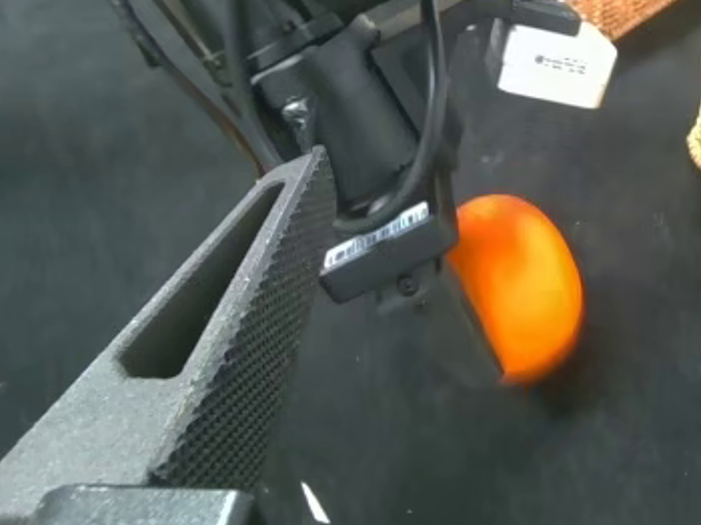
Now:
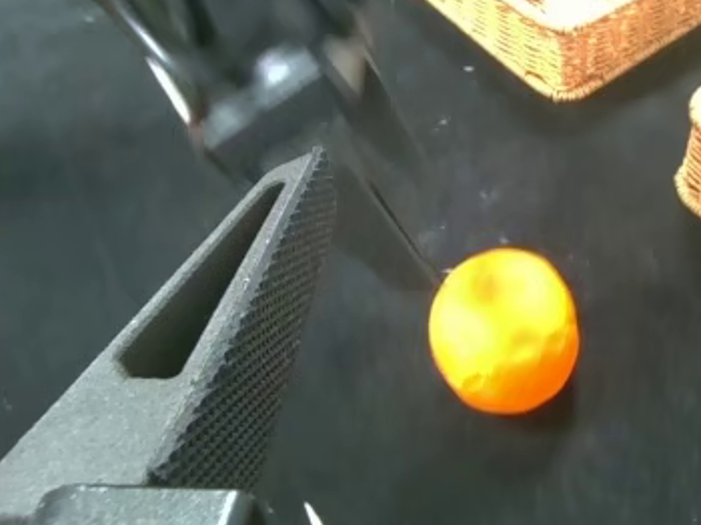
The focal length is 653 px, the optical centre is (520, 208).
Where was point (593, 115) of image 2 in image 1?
hidden
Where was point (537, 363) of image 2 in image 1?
[542, 340]
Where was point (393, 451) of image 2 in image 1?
[394, 430]
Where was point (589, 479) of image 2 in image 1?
[598, 458]
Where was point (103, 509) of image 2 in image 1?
on the gripper
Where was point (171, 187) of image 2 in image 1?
[163, 157]
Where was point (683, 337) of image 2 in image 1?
[697, 308]
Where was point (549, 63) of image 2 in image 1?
hidden
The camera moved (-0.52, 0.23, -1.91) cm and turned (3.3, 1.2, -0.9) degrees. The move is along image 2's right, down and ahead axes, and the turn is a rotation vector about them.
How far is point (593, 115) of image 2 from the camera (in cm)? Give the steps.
Match in image 1: hidden, so can't triangulate
Depth by eye ≈ 45.5 cm
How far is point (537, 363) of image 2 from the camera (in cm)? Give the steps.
Match in image 1: (542, 340)
Lens distortion: small
Corrected for the turn = (542, 340) rotated by (-3.3, -1.2, 0.9) degrees = (526, 380)
Shift in y = 380 − 363 = 17 px
Pixels from centre = 380 − 208 = 172 px
Depth = (focal length × move down − pixels from centre × move ahead) ÷ shift = (653 × 0.23 − 172 × (-1.91)) ÷ 17 = (150.19 − (-328.52)) ÷ 17 = 478.71 ÷ 17 = 28.2 cm
